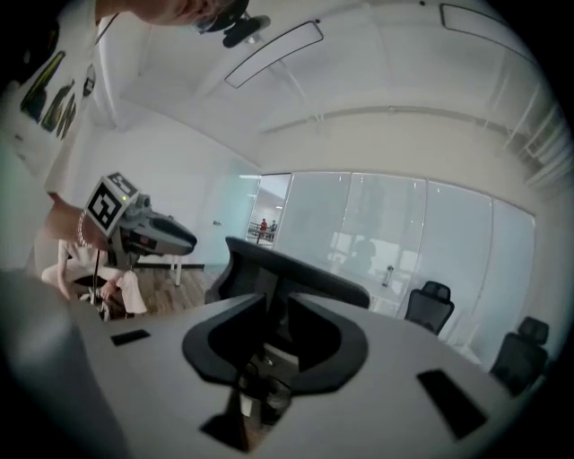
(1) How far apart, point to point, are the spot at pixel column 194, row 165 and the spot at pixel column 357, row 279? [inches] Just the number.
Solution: 129.7
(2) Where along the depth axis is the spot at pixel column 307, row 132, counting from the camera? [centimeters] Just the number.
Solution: 255.2
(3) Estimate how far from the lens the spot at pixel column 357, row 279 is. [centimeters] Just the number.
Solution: 160.8
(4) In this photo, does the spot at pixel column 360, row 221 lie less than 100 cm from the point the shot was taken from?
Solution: No.
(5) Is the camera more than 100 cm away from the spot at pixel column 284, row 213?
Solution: Yes.
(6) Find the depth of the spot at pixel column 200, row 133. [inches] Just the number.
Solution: 81.8
